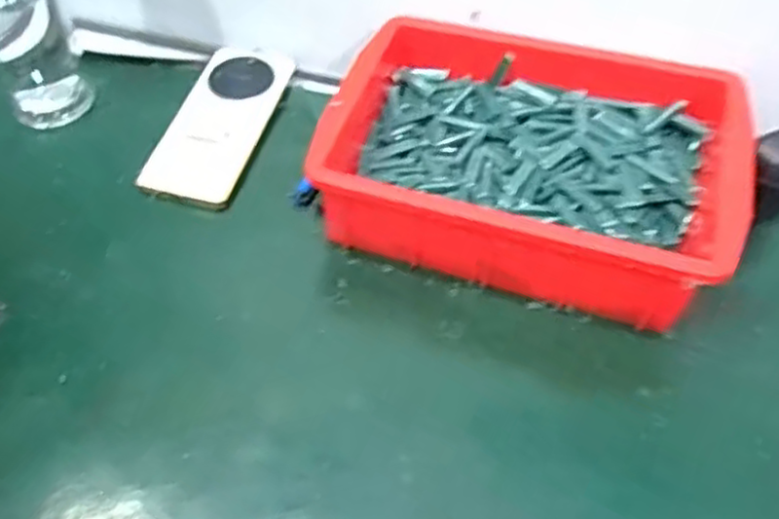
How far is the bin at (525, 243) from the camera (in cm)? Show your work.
Endpoints: (313, 133), (755, 210)
Real span ≈ 30.0 cm
Span in the image = √((755 − 313)² + (210 − 133)²) = 449 px
Focal length ≈ 720 px
Depth = focal length × real span ÷ span in the image = 720 × 30.0 ÷ 449 = 48.1 cm
